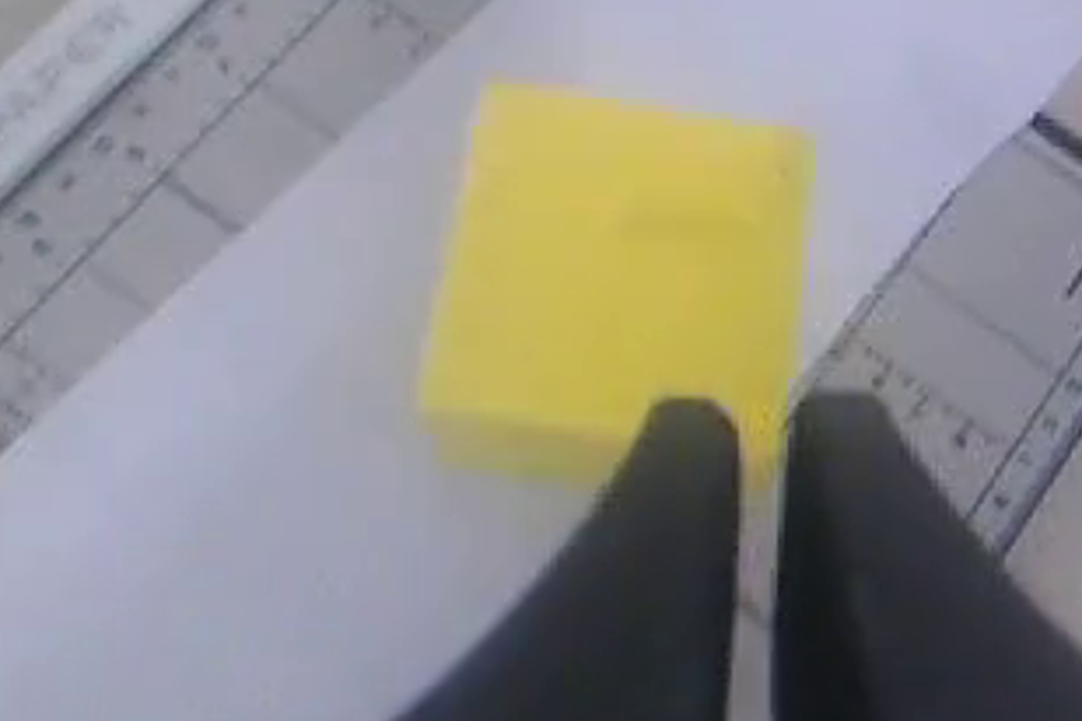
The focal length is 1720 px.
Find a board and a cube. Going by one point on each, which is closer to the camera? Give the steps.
Board: at (162, 54), depth ≈ 35.0 cm
Cube: at (618, 274), depth ≈ 29.4 cm
Comparison: 29.4 < 35.0
Closer: cube
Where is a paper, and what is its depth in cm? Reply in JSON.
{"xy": [197, 596], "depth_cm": 31.3}
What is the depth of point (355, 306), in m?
0.34
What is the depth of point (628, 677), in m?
0.08
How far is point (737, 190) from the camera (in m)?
0.30
